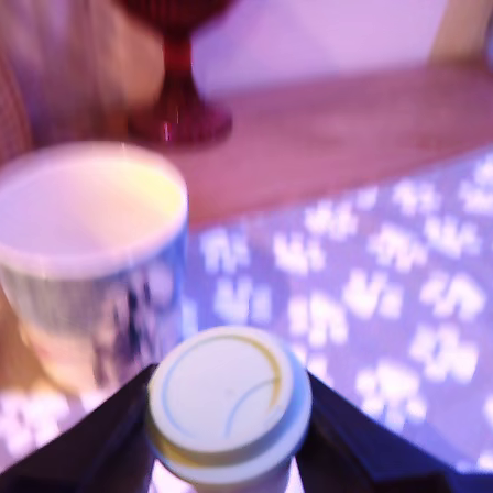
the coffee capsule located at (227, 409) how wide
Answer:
Roughly 3.3 cm.
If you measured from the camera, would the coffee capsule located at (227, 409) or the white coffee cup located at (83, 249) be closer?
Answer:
Going with the coffee capsule.
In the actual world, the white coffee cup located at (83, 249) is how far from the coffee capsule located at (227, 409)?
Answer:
roughly 16.7 cm
